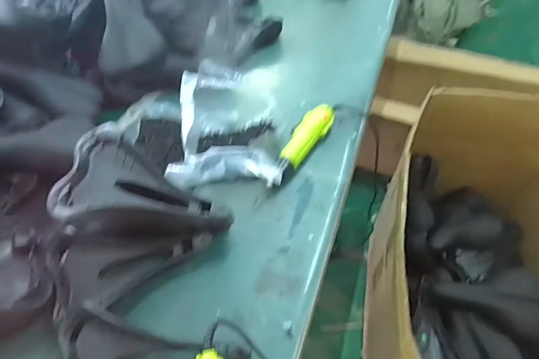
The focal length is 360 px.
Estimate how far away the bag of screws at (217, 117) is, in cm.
72.5
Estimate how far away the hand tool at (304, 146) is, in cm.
72.4
